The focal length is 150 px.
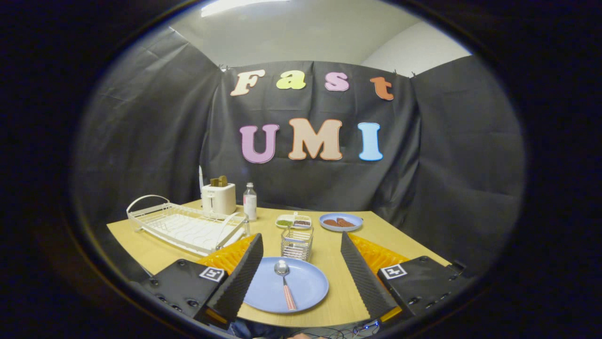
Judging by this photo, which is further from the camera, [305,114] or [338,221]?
[305,114]

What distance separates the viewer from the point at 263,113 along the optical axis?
1.02m

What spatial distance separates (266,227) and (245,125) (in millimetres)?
857

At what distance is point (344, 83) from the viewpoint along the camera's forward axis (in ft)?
3.12

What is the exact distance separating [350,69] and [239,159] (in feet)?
4.01

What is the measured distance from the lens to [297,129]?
1003 millimetres

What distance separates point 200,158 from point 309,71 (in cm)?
116.9

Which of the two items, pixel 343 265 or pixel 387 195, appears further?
pixel 387 195

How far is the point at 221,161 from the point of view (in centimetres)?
103.6

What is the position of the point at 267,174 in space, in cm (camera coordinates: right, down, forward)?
(-26.1, -0.9, 104.7)

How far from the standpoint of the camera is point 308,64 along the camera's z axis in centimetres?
96.2

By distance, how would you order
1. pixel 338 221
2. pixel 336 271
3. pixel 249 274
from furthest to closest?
pixel 338 221 > pixel 336 271 > pixel 249 274

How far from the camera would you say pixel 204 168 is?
1.03 meters

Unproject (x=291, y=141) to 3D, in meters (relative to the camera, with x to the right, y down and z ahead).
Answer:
(-0.089, -0.266, 1.011)

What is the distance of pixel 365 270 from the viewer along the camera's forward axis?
0.245 feet

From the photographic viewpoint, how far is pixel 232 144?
1.03 meters

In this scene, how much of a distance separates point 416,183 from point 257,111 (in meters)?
1.30

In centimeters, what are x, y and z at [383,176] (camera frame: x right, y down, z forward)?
(50.6, 0.5, 90.5)

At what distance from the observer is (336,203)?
38.68 inches

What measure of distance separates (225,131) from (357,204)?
1.12 meters

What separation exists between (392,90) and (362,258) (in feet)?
4.43

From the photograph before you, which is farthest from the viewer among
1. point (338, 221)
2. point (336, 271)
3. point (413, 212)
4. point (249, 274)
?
point (413, 212)
